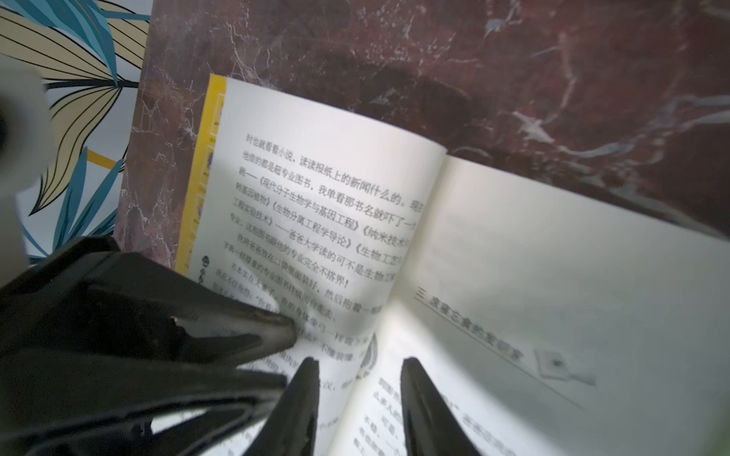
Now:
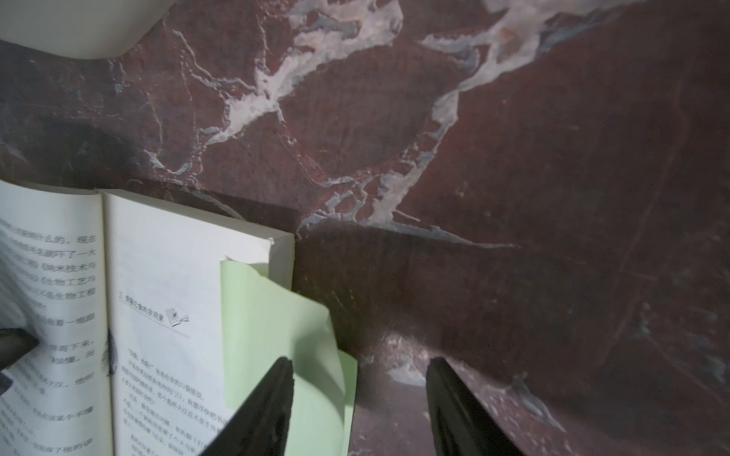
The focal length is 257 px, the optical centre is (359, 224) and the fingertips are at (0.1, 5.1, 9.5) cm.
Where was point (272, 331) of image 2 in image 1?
out of view
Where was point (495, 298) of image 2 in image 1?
out of view
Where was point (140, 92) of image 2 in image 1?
[542, 33]
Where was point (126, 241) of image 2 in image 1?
[462, 224]
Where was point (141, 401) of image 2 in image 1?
[405, 437]
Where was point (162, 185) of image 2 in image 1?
[535, 166]
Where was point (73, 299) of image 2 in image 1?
[379, 281]
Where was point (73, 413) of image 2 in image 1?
[326, 423]
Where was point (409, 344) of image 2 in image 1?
out of view
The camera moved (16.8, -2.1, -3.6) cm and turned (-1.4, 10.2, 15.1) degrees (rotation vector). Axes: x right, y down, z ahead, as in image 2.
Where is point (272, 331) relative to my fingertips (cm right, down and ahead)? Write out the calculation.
In image 1: out of view, so can't triangulate
Depth ≈ 11.1 cm
Right of the camera ≈ -3.7 cm
Down from the camera ≈ 4.3 cm
From the fingertips = (right, down, depth) - fingertips = (-3.7, 4.3, 11.1) - (0.1, 5.1, 9.5) = (-3.8, -0.8, 1.6) cm
Between the fingers? no
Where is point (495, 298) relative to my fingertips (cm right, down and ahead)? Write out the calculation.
In image 1: out of view, so can't triangulate
Depth ≈ 9.7 cm
Right of the camera ≈ 5.2 cm
Down from the camera ≈ 2.6 cm
From the fingertips = (right, down, depth) - fingertips = (5.2, 2.6, 9.7) - (0.1, 5.1, 9.5) = (5.1, -2.5, 0.2) cm
Between the fingers? no
